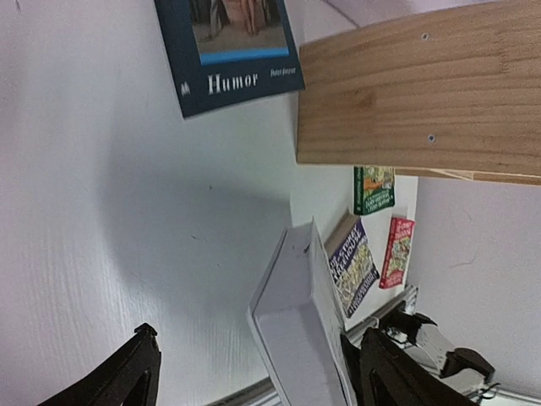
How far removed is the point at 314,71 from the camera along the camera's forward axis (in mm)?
406

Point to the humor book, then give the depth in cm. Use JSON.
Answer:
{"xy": [232, 51], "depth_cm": 29.7}

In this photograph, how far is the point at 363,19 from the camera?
53.7 centimetres

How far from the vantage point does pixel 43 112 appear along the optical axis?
20.7 centimetres

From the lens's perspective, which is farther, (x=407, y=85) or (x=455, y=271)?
(x=455, y=271)

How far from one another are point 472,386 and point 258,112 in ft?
1.925

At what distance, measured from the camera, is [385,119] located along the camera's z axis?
0.328m

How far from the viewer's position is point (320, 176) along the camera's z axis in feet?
1.597

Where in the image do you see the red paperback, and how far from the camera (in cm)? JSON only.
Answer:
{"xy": [397, 252], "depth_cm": 73.6}

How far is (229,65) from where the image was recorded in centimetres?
29.7

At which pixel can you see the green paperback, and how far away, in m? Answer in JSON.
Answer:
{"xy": [374, 189], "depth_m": 0.576}

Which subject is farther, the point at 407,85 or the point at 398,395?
the point at 407,85

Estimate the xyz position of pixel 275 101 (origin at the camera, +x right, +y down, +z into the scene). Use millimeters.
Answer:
(18, -141, 400)

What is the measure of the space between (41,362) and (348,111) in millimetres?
484

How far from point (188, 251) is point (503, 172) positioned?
36.3cm

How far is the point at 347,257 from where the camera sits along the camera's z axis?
20.87 inches

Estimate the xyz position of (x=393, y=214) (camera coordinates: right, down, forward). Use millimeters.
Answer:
(353, 42, 723)

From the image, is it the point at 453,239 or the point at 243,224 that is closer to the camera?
the point at 243,224

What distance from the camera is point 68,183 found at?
23.2cm

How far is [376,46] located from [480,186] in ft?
2.260
